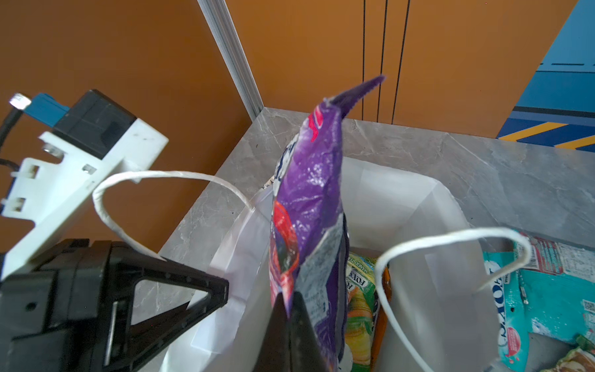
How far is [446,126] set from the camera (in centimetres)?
50.8

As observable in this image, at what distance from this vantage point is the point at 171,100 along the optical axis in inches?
19.12

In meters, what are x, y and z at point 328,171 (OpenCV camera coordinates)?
(0.011, -0.005, 0.080)

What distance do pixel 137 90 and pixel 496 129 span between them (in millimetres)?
727

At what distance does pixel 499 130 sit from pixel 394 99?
0.21m

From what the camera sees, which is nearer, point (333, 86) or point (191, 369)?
point (191, 369)

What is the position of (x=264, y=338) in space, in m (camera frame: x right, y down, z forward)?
(-0.011, 0.044, 0.071)

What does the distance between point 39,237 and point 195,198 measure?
53.6cm

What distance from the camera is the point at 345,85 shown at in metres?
0.54

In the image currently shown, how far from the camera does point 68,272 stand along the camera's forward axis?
0.09m

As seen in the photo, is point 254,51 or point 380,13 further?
point 254,51

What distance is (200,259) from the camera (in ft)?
1.58

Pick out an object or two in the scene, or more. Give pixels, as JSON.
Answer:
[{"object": "orange packet", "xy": [384, 290]}]

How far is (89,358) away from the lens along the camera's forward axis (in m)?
0.10

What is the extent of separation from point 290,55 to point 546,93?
48.7cm

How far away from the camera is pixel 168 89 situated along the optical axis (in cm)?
47.3

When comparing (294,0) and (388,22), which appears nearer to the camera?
(388,22)

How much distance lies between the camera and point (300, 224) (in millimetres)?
82
